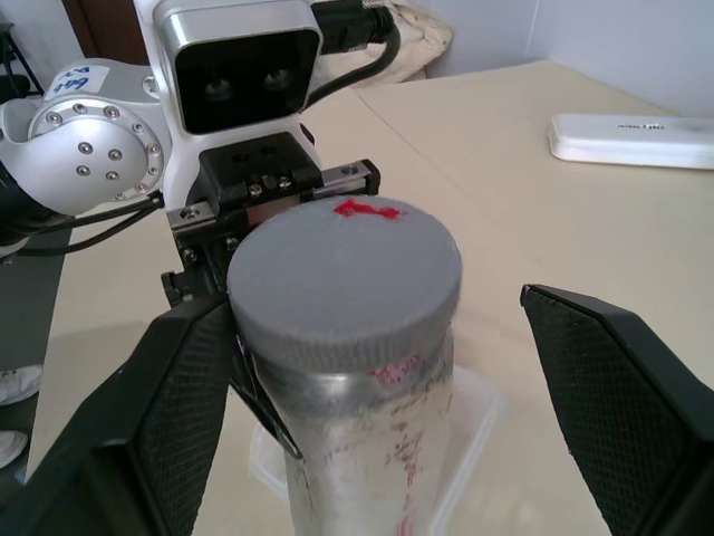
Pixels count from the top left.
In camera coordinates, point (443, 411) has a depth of 0.108m.
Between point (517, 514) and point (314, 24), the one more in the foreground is point (314, 24).
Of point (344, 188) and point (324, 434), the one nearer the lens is point (324, 434).
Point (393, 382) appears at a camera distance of 0.087m.
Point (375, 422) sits 0.092m from the camera.
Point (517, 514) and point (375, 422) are 0.180m apart.
